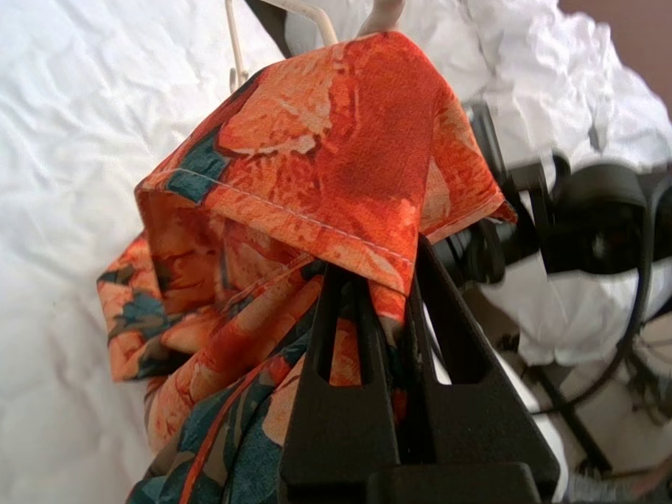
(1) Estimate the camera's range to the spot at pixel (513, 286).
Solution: The camera is 111 centimeters from the spot at pixel (513, 286).
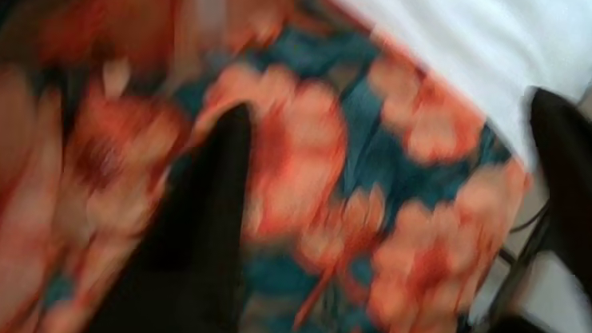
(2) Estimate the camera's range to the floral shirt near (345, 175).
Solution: The camera is 35 centimeters from the floral shirt near (345, 175).
